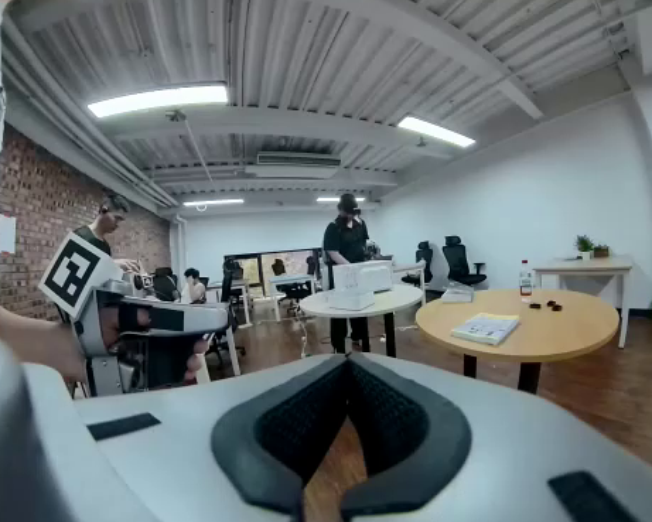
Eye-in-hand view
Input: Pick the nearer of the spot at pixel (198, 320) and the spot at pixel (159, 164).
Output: The spot at pixel (198, 320), I think.
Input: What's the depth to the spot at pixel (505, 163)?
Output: Somewhere near 2.42 m.
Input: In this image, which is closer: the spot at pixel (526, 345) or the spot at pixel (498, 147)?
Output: The closer one is the spot at pixel (526, 345).
